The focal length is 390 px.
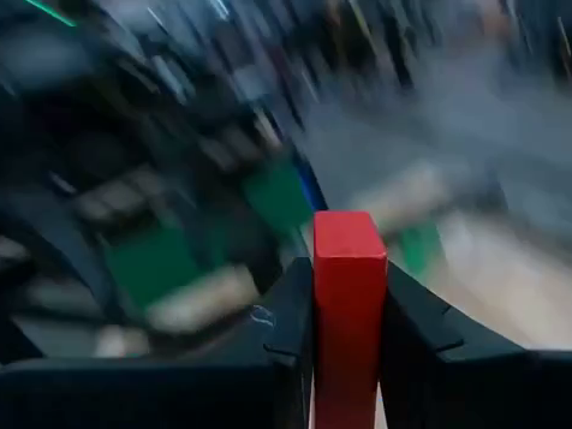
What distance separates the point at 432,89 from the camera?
4049 mm

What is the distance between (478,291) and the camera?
0.533m

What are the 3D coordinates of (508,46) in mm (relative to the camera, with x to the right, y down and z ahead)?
(2232, -1685, 3736)

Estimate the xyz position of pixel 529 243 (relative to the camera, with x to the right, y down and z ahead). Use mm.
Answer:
(371, 44, 572)

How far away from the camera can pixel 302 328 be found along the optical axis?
0.221 feet

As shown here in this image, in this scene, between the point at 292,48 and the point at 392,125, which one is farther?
the point at 292,48

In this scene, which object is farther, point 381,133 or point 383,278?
point 381,133

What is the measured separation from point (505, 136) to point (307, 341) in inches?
122.19

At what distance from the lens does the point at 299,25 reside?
12.993 feet

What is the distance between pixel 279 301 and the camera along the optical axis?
78 millimetres

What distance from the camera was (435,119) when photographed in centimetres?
339.5

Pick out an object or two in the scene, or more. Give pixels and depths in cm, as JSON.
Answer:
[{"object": "red block", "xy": [349, 303], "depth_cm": 8.1}]

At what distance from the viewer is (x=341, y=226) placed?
9.5cm

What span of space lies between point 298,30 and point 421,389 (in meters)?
4.338

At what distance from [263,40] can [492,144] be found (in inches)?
94.95

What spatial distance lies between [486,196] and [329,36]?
3845 millimetres

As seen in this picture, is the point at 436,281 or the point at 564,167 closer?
the point at 436,281

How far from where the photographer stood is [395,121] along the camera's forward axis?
141.50 inches
